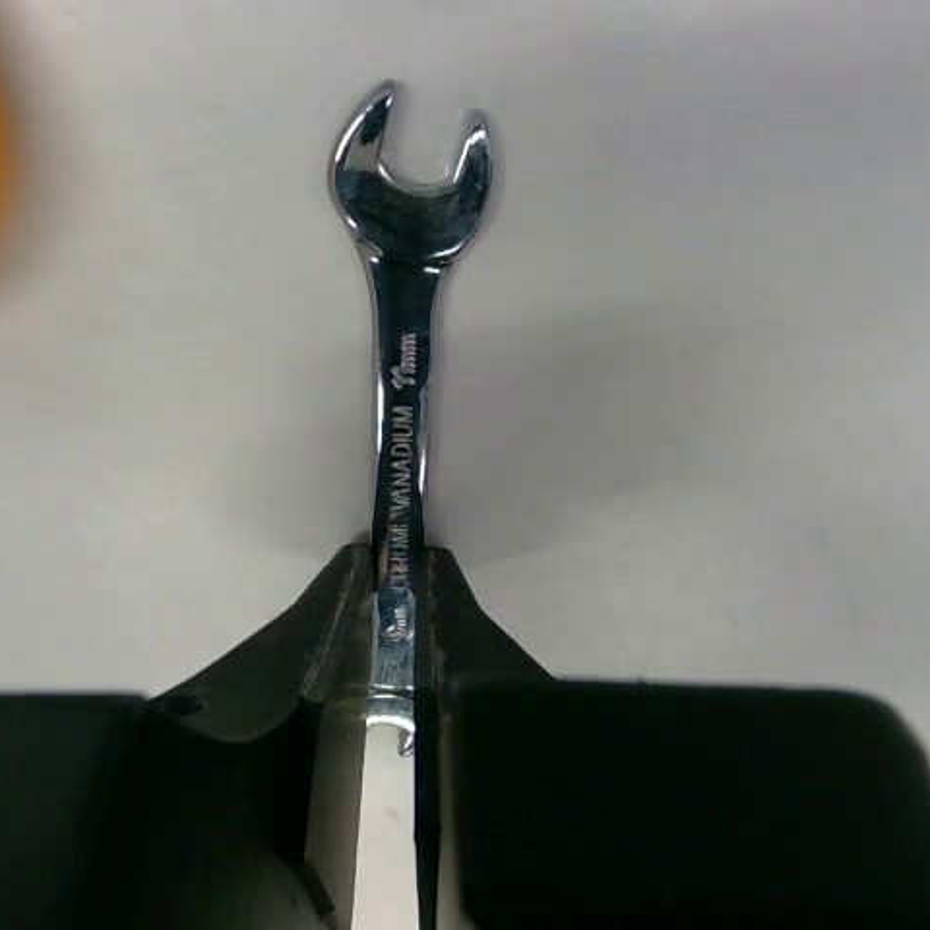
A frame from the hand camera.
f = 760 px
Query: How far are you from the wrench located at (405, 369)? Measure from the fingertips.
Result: 43 mm.
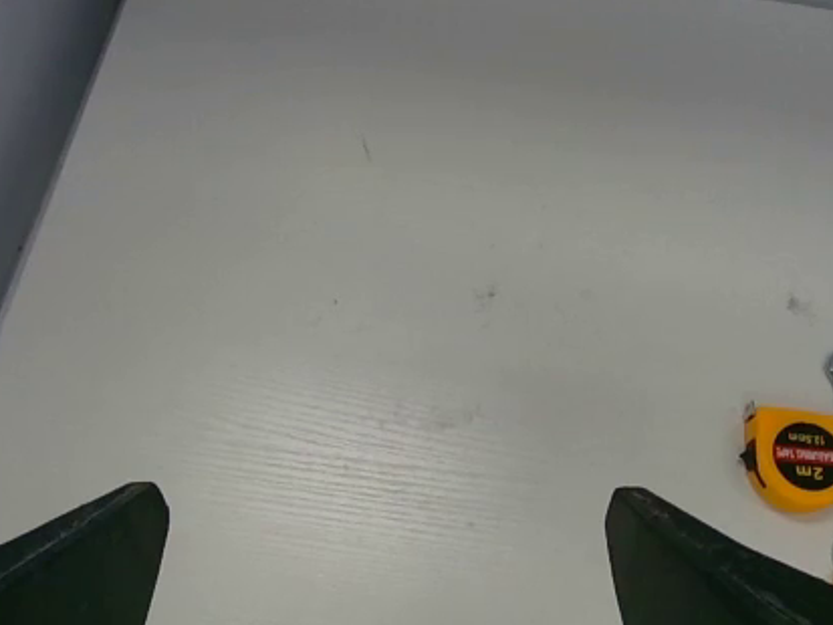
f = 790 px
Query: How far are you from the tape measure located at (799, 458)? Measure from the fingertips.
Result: 355 mm.
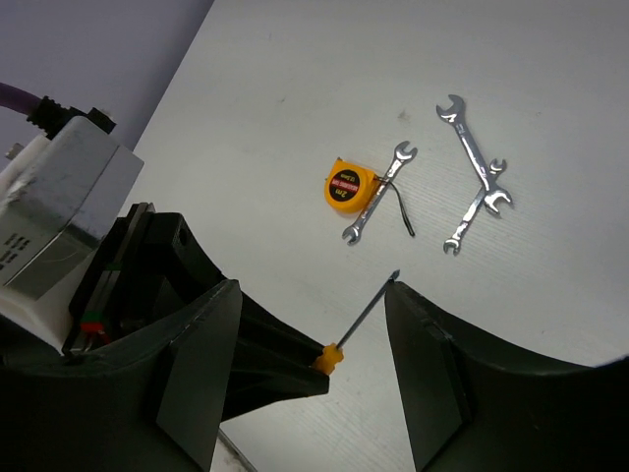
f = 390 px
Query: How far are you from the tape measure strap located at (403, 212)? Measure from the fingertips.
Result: 292 mm.
